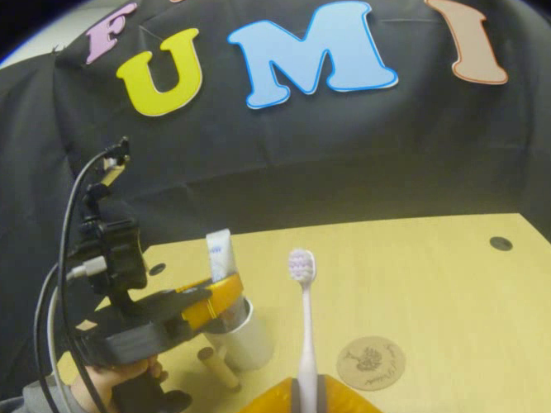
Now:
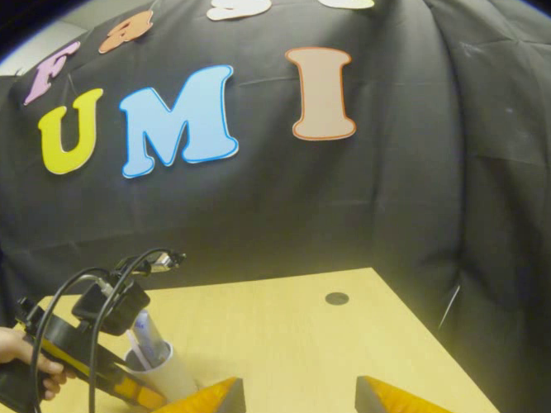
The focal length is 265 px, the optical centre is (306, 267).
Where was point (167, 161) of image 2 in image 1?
[307, 89]
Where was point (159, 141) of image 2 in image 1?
[293, 70]
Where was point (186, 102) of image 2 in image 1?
[320, 32]
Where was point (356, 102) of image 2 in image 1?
[502, 55]
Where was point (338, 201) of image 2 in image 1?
[496, 144]
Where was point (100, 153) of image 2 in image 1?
[211, 88]
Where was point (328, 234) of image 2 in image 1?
[486, 177]
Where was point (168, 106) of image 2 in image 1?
[298, 36]
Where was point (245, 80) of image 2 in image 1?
[387, 17]
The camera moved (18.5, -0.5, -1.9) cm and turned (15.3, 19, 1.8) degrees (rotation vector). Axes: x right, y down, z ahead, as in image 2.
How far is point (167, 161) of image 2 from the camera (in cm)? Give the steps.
Match in image 1: (307, 89)
Lens distortion: too large to triangulate
Depth ≈ 58.7 cm
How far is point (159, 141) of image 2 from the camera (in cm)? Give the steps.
Match in image 1: (293, 70)
Lens distortion: too large to triangulate
Depth ≈ 56.2 cm
